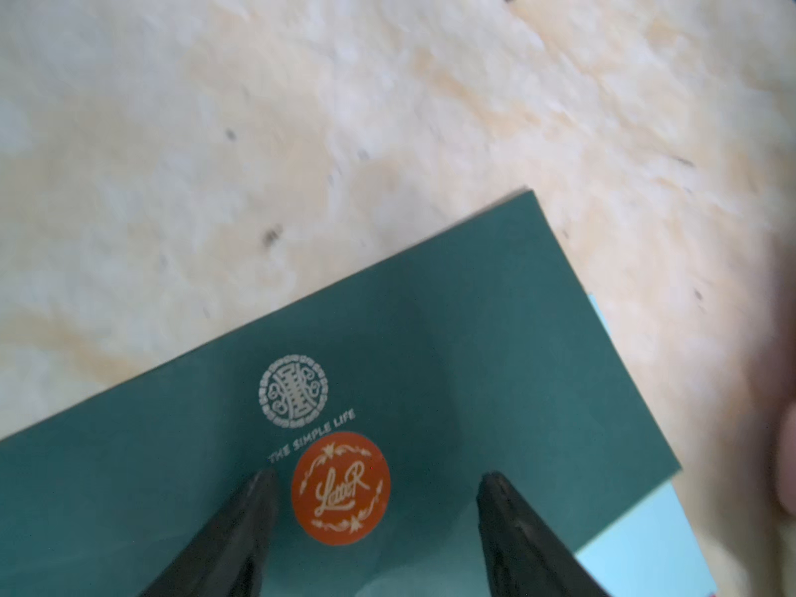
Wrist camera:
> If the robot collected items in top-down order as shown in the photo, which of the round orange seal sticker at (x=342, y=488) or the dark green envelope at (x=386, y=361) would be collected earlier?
the dark green envelope
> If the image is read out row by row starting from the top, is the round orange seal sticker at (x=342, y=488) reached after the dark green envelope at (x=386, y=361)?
yes
